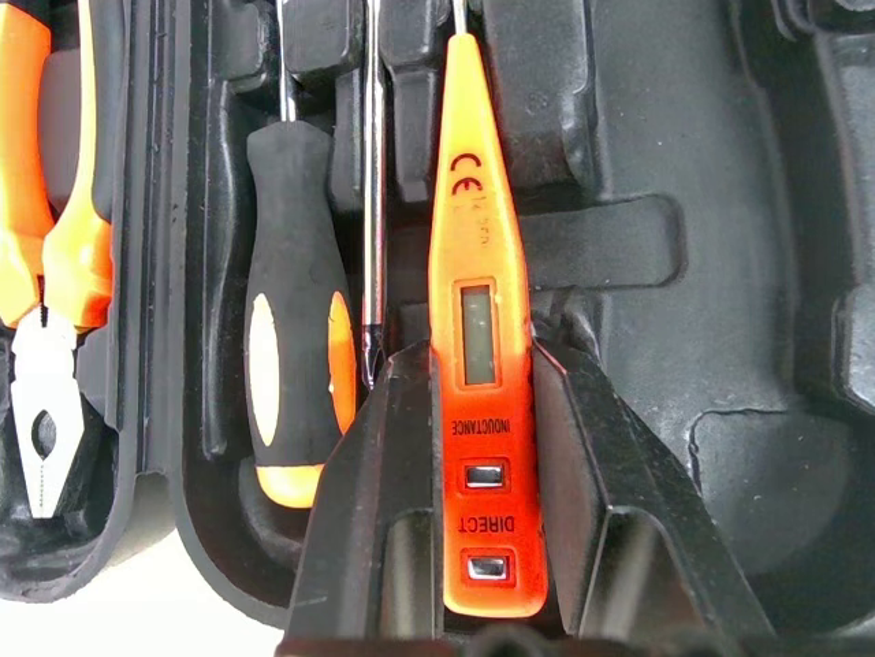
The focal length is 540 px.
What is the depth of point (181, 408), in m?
0.113
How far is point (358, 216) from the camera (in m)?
0.118
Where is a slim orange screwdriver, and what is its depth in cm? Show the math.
Position in the image: (479, 301)
Opposite edges: (468, 32), (497, 616)
Size in pixels = √((497 − 468)² + (616 − 32)²) = 585 px
True size ≈ 10.8 cm
Depth = focal length × true size / size in pixels = 540 × 10.8 / 585 = 10.0 cm
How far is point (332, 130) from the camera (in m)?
0.123
